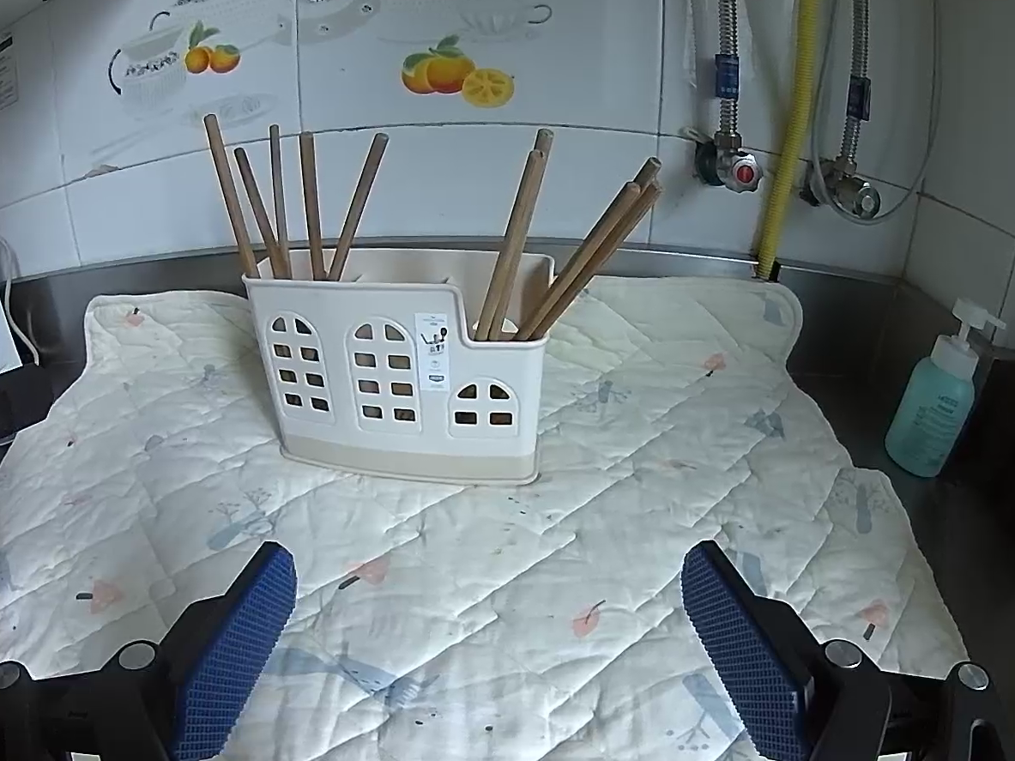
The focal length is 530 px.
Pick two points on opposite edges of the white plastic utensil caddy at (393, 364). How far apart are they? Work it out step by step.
True size: about 15.6 cm
Edges: (391, 475), (397, 249)
Apparent size = sqrt((397 - 391)^2 + (475 - 249)^2) = 226 px
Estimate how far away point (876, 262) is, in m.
0.455
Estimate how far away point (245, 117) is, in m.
0.419
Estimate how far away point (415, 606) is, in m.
0.271
